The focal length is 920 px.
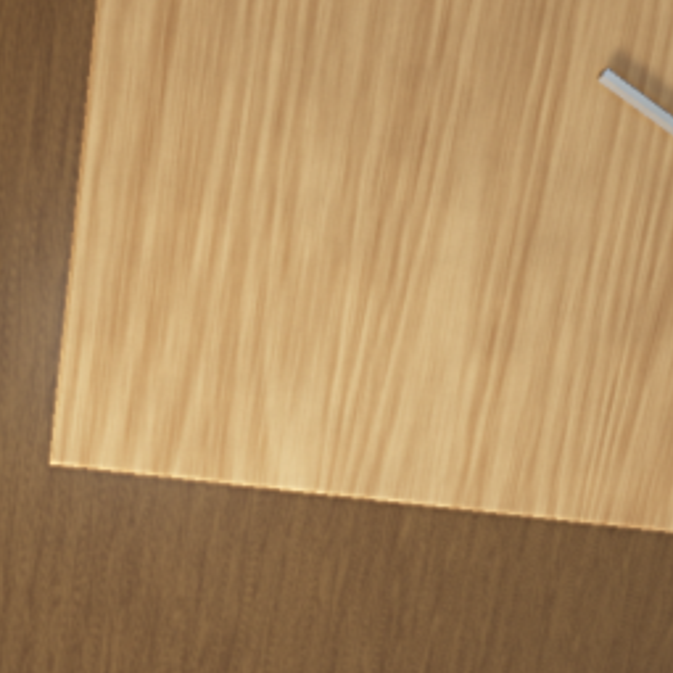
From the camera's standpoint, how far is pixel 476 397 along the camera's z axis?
0.400 m

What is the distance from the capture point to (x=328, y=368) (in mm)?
389

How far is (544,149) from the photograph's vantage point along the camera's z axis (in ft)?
1.273

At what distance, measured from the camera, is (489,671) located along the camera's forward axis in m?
1.399

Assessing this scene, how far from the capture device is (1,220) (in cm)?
120.1

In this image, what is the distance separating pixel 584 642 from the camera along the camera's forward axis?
1414 millimetres

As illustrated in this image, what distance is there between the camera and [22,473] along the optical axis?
125.2 centimetres

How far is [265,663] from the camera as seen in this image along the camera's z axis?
134.4 centimetres
